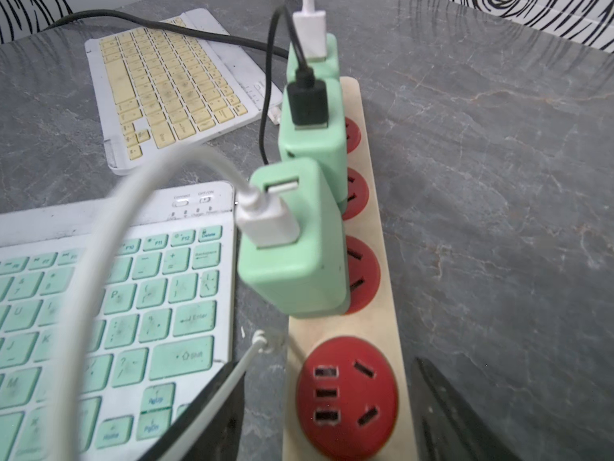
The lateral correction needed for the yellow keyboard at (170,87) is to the left.
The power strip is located 2.4 centimeters from the end effector's fingertips.
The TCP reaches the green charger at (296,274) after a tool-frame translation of 0.9 centimeters to the left, 4.3 centimeters up and 0.4 centimeters back.
